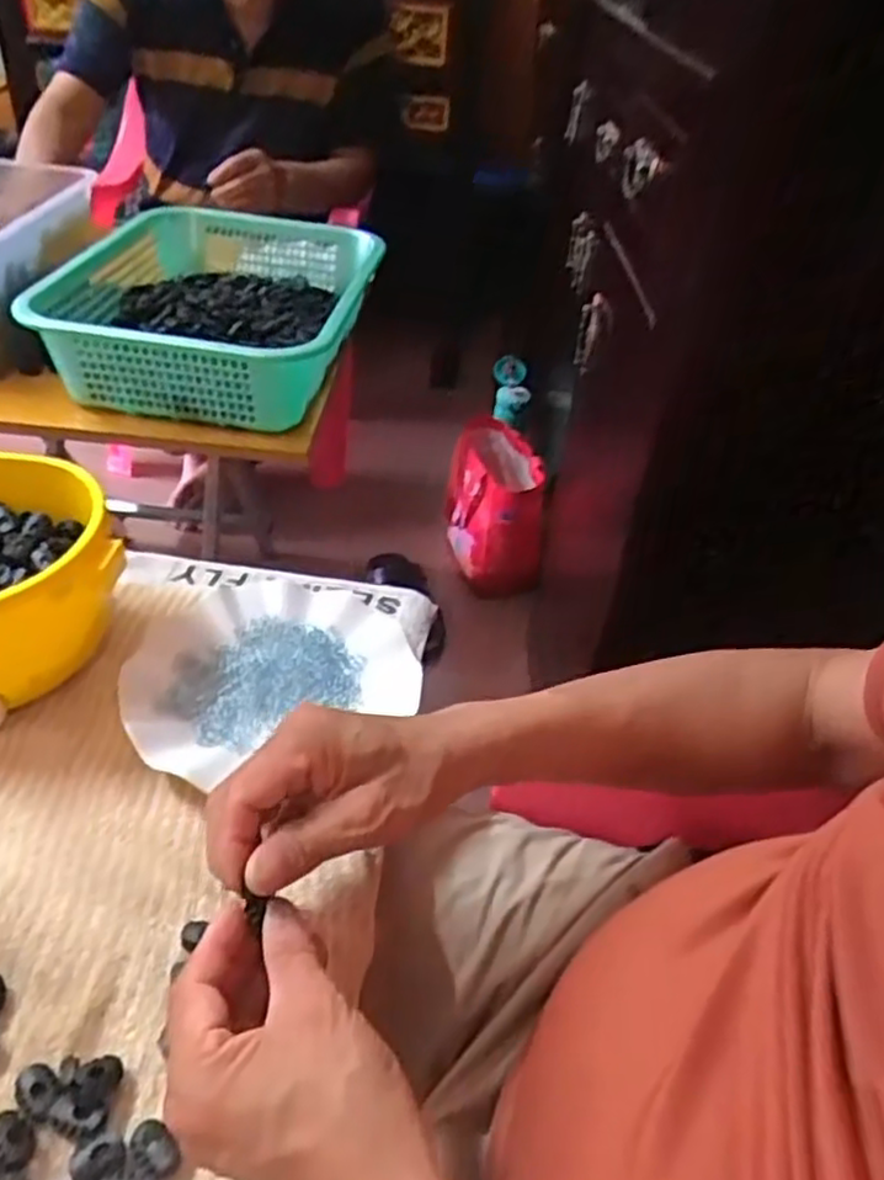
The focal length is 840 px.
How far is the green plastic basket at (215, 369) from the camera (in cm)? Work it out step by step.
Edge pixels: (20, 295), (348, 338)
Physical span ≈ 36.8 cm
Span in the image = √((348 − 20)² + (338 − 295)²) = 331 px
Depth = focal length × physical span / span in the image = 840 × 36.8 / 331 = 93.4 cm
